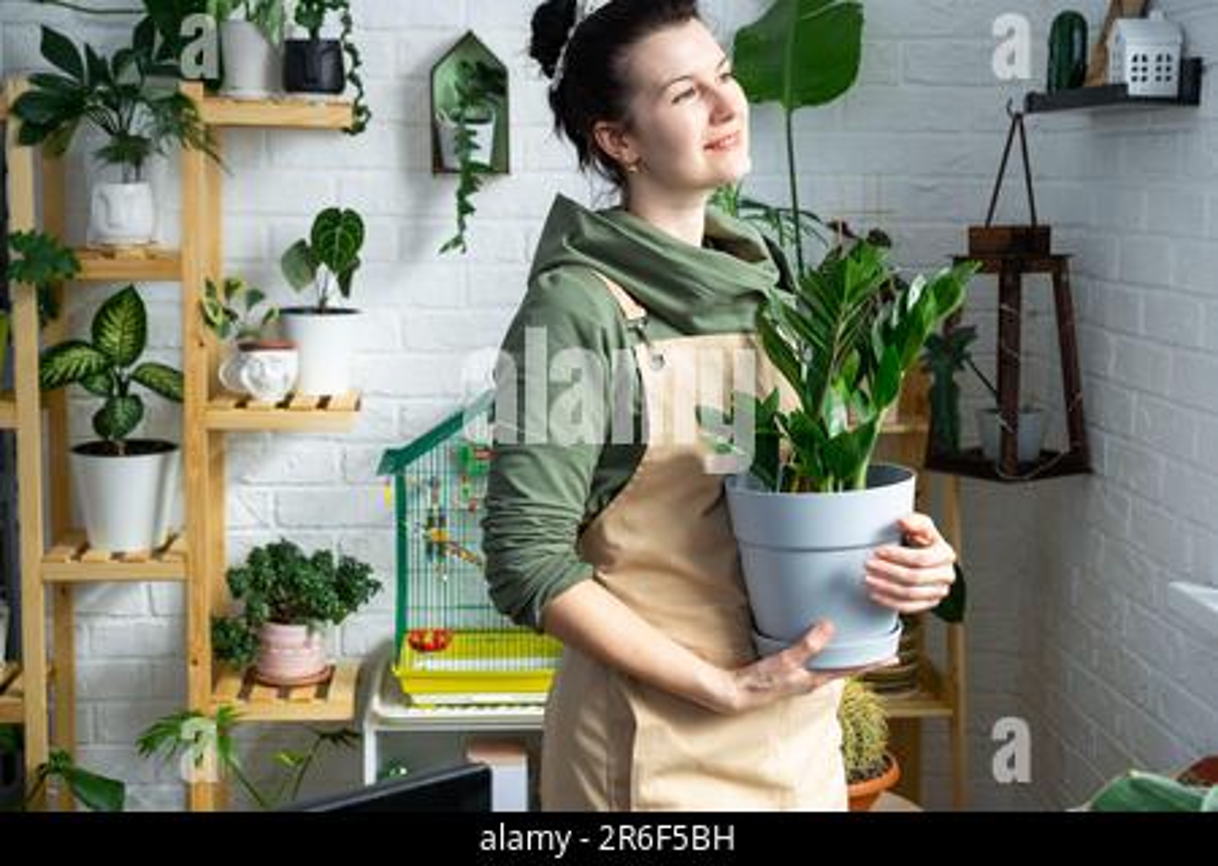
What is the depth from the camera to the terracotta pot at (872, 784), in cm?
327.5
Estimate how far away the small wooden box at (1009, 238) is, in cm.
334.0
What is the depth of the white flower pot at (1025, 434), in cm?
338.7
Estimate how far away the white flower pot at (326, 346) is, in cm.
341.5
